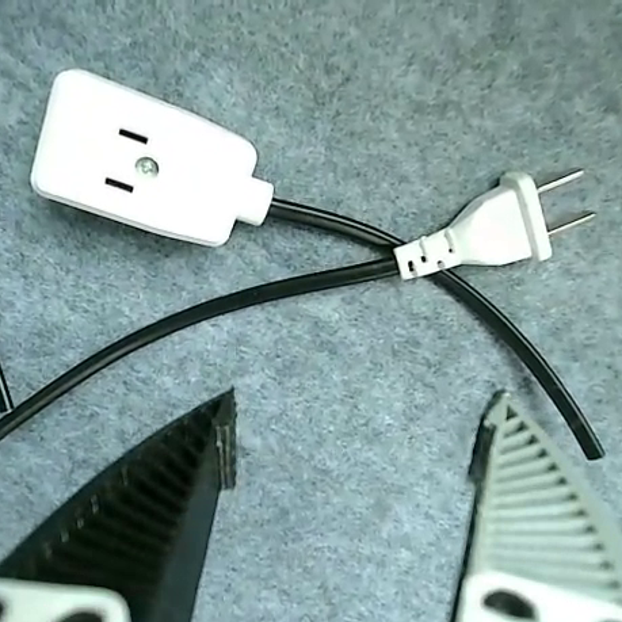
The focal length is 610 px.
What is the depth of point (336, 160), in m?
0.163
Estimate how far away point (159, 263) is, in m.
0.173
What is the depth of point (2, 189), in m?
0.165
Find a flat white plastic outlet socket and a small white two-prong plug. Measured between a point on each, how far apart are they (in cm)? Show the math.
Flat white plastic outlet socket: pixel (144, 160), depth ≈ 14.2 cm
Small white two-prong plug: pixel (496, 229), depth ≈ 15.9 cm
Gap across the image ≈ 8.9 cm
Depth gap = 15.9 − 14.2 = 1.7 cm
Distance = √(gap across the image² + depth gap²) = √(8.9² + 1.7²) = 9.1 cm
